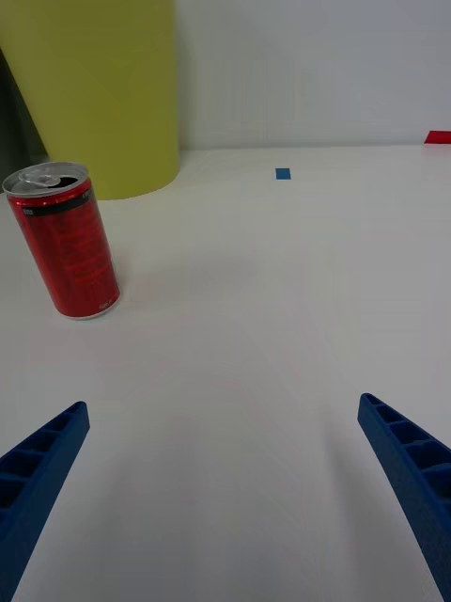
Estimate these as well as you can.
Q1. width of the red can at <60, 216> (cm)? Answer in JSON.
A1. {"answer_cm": 5.0}

